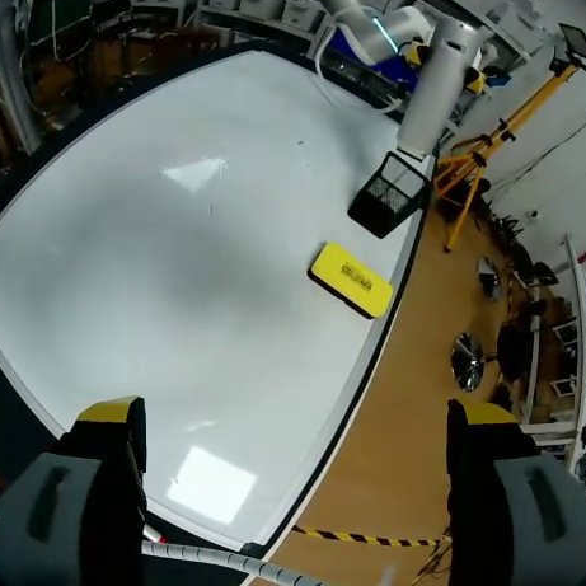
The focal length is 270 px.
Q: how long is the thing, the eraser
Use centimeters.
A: 11.3 cm
